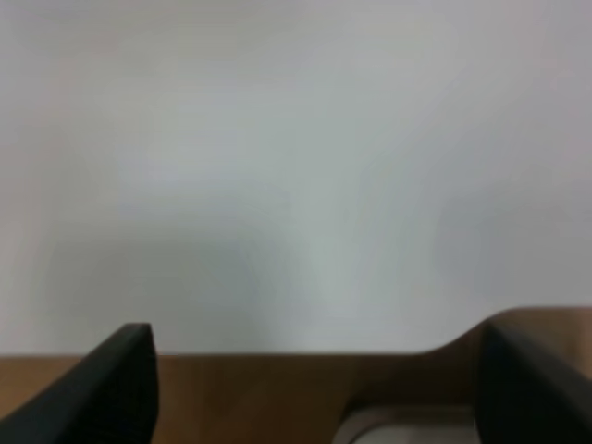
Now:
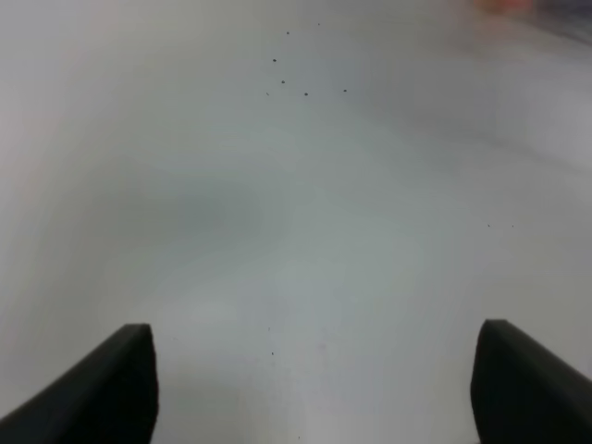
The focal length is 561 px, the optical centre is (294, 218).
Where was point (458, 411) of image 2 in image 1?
[488, 295]
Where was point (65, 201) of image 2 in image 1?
out of view
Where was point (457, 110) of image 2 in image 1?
out of view
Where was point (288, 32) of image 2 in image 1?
out of view
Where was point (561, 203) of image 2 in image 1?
out of view
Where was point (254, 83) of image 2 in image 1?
out of view
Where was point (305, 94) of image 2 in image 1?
out of view
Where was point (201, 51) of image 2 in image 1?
out of view
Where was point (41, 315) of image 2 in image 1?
out of view
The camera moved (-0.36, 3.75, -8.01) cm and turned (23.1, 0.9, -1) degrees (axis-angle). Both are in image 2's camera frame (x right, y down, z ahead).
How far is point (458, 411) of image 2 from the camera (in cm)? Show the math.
In image 1: (488, 295)
Lens distortion: small
With the camera's turn undone = (488, 295) rotated by (-23.1, -0.9, 1) degrees = (504, 557)
Disparity in y = 557 - 411 = 146 px
Pixels from centre = 557 - 218 = 339 px
Depth = (focal length × move down - pixels from centre × move ahead) / disparity = (561 × 3.75 - 339 × (-8.01)) / 146 = (2103.75 - (-2715.39)) / 146 = 4819.14 / 146 = 33.0 cm
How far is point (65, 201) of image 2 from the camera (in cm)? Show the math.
In image 1: out of view, so can't triangulate
Depth by eye ≈ 32.7 cm
